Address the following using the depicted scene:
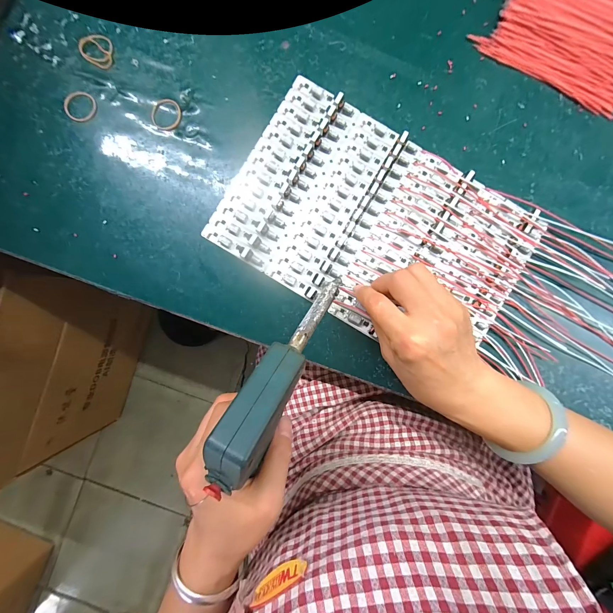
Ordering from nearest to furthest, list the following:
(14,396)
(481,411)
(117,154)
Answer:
(481,411) → (117,154) → (14,396)

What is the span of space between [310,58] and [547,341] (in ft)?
1.238

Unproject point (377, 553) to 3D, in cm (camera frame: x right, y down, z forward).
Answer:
(4.5, 15.5, 17.8)

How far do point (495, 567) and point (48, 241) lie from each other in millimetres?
442

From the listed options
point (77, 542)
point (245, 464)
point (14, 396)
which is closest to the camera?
point (245, 464)

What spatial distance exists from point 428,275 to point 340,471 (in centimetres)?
22.6

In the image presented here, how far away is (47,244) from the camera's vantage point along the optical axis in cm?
28.6

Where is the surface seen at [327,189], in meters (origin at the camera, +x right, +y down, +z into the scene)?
(0.021, -0.120, 0.291)

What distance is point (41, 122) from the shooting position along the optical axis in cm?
29.3

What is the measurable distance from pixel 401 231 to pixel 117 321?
83.8cm

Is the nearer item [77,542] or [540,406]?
[540,406]

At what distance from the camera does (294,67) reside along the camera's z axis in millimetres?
292

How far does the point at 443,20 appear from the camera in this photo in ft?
0.955

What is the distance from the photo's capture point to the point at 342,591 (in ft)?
0.554

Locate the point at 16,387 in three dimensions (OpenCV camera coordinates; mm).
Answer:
(-580, 162, 567)

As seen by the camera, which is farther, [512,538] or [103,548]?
[103,548]

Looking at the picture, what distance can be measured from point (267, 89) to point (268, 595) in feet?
1.387

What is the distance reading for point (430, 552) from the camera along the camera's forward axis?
172mm

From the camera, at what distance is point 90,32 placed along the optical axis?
0.293 meters

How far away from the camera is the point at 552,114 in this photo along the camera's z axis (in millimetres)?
294

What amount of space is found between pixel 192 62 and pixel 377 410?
16.80 inches

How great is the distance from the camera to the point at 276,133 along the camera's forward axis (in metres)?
0.290

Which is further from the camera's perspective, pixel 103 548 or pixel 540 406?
pixel 103 548
